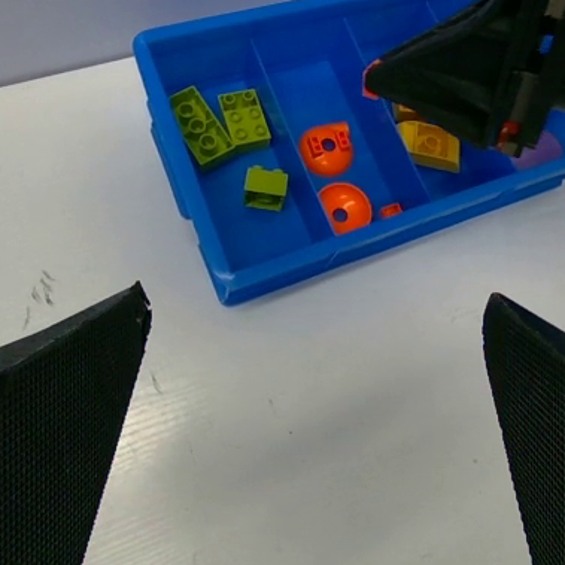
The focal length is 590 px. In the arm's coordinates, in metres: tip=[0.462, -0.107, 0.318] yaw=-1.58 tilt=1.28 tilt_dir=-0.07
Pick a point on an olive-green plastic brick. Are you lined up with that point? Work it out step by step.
Olive-green plastic brick: at (245, 120)
Spot straight below the gripper: (242, 410)
Error right in the picture: about -0.016 m
Error up in the picture: about 0.225 m
Picture right, in the arm's axes = (cos(yaw), sin(yaw)) = (cos(-1.58), sin(-1.58)) = (-0.009, -1.000)
Picture up, in the arm's axes = (-sin(yaw), cos(yaw)) = (1.000, -0.009)
Move = error right * picture right + error up * picture up = -0.016 * (-0.009, -1.000) + 0.225 * (1.000, -0.009) = (0.225, 0.014) m
Goal = tip + move = (0.462, -0.107) + (0.225, 0.014) = (0.687, -0.093) m
Distance to move = sqrt(0.225^2 + 0.014^2) = 0.225 m
Lined up (within 0.02 m)? 0.225 >= 0.02, so no
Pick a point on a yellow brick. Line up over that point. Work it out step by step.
Yellow brick: at (434, 149)
Spot straight below the gripper: (242, 410)
Error right in the picture: about 0.150 m
Error up in the picture: about 0.223 m
Picture right, in the arm's axes = (cos(yaw), sin(yaw)) = (cos(-1.58), sin(-1.58)) = (-0.009, -1.000)
Picture up, in the arm's axes = (-sin(yaw), cos(yaw)) = (1.000, -0.009)
Move = error right * picture right + error up * picture up = 0.150 * (-0.009, -1.000) + 0.223 * (1.000, -0.009) = (0.222, -0.152) m
Goal = tip + move = (0.462, -0.107) + (0.222, -0.152) = (0.684, -0.259) m
Distance to move = sqrt(0.222^2 + (-0.152)^2) = 0.269 m
Already lined up (within 0.02 m)? 0.269 >= 0.02, so no
